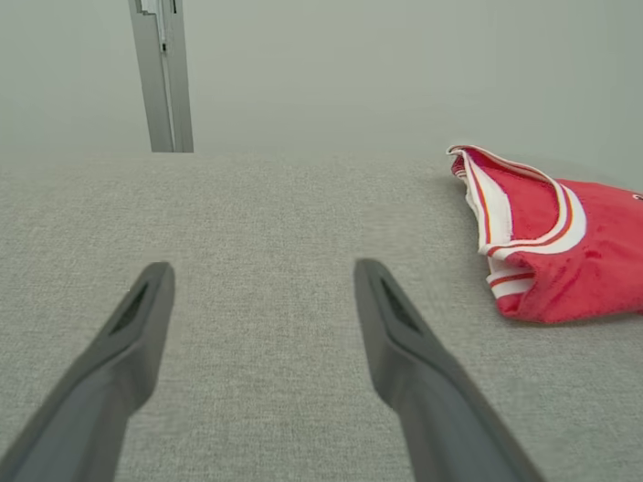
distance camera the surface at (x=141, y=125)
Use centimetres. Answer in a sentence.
The z-distance from the camera to the surface at (x=141, y=125) is 73 centimetres.
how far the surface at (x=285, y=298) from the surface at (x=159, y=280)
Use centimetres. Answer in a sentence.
The 3D distance between the surface at (x=285, y=298) and the surface at (x=159, y=280) comes to 18 centimetres.
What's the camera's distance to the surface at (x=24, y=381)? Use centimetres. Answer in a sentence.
The surface at (x=24, y=381) is at a depth of 20 centimetres.
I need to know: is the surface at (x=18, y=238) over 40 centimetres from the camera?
no
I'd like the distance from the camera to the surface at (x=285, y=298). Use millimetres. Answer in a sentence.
From the viewpoint of this photo, the surface at (x=285, y=298) is 272 millimetres away.
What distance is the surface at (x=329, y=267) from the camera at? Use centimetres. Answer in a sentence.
Along the camera's viewing axis, the surface at (x=329, y=267) is 30 centimetres out.
